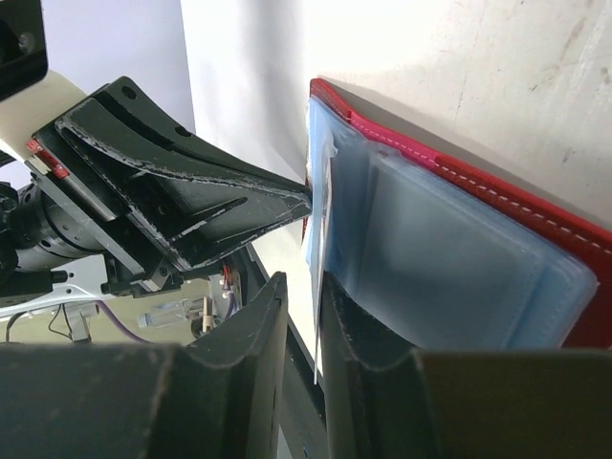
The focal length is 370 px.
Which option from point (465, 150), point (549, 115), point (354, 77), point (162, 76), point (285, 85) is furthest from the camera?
point (162, 76)

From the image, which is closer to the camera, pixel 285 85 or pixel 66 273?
pixel 285 85

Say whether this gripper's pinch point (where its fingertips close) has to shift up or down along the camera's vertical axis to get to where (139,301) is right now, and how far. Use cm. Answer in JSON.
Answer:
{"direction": "down", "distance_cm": 14.4}

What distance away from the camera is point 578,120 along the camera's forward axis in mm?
76

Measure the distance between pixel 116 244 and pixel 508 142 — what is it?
0.601ft

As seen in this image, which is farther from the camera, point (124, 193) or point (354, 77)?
point (124, 193)

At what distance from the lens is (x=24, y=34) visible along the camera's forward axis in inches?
6.57

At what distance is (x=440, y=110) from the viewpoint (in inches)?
4.34

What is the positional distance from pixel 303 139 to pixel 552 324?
158mm

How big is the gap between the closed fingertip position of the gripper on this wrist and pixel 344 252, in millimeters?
22

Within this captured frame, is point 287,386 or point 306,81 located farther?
point 287,386

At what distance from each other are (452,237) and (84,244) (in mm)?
206

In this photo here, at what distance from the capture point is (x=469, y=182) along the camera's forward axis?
0.321ft

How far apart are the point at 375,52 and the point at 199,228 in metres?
0.132

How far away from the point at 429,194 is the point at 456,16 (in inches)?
1.89

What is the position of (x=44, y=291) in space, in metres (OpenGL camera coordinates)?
(-0.194, -0.042, -0.273)

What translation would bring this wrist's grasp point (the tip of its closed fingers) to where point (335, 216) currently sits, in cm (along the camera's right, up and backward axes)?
(1.3, 2.5, -0.7)

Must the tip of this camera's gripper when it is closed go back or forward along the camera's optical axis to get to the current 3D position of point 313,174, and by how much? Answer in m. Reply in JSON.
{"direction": "forward", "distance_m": 0.036}

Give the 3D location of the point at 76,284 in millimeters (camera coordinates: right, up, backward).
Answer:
(-262, -57, -421)

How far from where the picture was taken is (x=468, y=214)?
9.8 cm

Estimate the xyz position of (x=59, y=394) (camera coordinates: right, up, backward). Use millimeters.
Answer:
(-21, -13, -31)

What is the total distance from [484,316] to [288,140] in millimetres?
166

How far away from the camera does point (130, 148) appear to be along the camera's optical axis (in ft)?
0.572

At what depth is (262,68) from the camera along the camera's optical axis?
25.5 cm

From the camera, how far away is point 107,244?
19.6 cm

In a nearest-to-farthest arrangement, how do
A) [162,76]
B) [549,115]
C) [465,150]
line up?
[549,115] < [465,150] < [162,76]

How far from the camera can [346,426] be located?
62 millimetres
